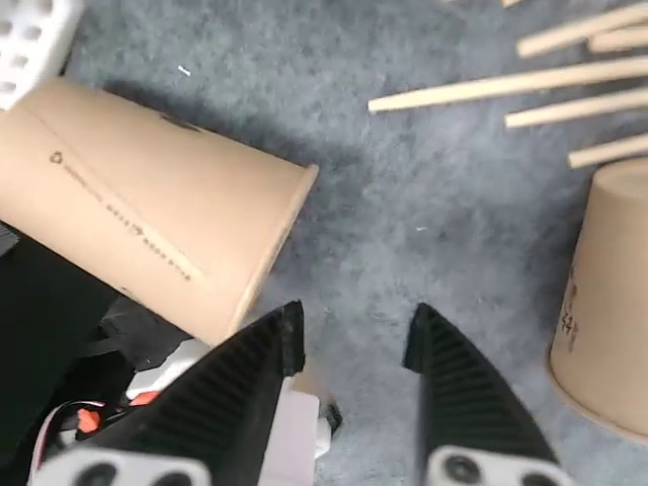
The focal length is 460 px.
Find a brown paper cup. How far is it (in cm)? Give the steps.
Pixel: (599, 348)
Edge pixels: (597, 171), (597, 421)
Apparent size = 421 - 171 = 250 px
True size ≈ 9.0 cm
Depth = focal length × true size / apparent size = 460 × 9.0 / 250 = 16.6 cm
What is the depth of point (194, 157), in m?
0.147
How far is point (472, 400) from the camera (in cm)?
9.3
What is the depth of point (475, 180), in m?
0.185
